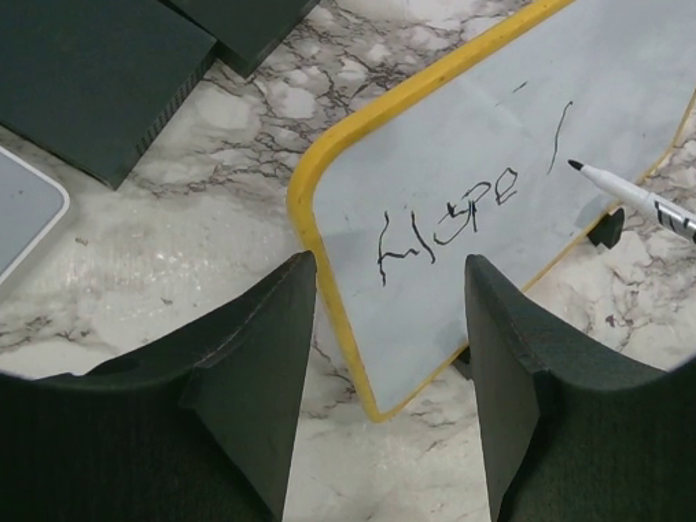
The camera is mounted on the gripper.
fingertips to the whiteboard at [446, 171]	5.3 cm
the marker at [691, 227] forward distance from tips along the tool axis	4.7 cm
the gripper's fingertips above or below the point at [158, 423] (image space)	above
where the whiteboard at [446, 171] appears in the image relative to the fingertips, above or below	above
